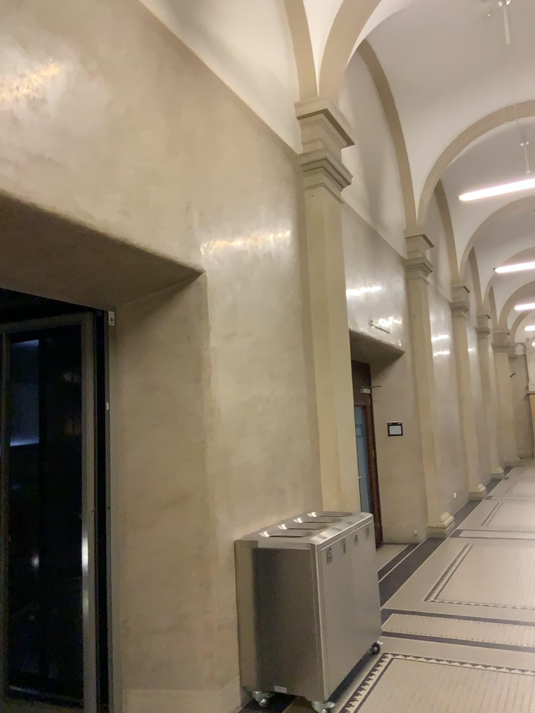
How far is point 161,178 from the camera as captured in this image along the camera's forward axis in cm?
351

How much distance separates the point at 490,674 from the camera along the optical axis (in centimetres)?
395

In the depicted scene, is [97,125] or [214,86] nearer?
[97,125]

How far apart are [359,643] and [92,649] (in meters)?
1.90

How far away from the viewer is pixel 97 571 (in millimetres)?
3656

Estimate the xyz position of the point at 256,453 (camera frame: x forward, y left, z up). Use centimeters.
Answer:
(427, 7, -76)

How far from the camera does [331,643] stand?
3641mm

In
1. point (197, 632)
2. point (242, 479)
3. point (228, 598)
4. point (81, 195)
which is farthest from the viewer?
point (242, 479)

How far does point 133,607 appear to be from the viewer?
3.62 meters

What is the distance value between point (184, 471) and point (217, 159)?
2156mm

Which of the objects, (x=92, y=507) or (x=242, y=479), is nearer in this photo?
(x=92, y=507)

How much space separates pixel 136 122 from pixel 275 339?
2.05 meters

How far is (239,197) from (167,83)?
3.34 feet

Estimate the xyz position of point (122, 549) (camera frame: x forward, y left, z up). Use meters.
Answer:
(3.67, 0.89, -1.24)

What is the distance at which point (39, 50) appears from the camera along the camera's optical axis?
2.70 metres

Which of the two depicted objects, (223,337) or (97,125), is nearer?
(97,125)

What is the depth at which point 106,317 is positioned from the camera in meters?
3.86

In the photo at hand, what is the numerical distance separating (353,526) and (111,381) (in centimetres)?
203

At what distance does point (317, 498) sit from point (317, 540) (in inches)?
50.8

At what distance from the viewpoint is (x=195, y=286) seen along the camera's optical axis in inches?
148

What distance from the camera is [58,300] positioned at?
3562 mm

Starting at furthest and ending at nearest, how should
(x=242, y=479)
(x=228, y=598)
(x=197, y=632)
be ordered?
(x=242, y=479) > (x=228, y=598) > (x=197, y=632)

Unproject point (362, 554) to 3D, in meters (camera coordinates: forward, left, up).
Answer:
(4.47, -0.72, -1.55)
